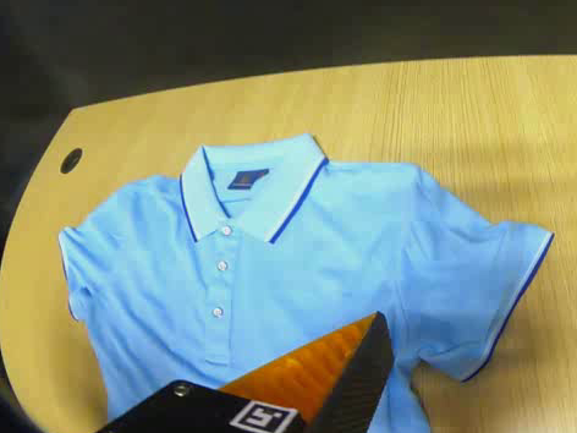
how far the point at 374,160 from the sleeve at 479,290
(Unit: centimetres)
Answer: 17.8 cm
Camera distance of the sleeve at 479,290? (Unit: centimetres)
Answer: 25.9 cm
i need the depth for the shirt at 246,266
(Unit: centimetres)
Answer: 36.5 cm
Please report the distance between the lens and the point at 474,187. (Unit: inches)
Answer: 12.1 in
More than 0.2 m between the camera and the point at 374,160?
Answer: yes
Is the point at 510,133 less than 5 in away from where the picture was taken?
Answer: no
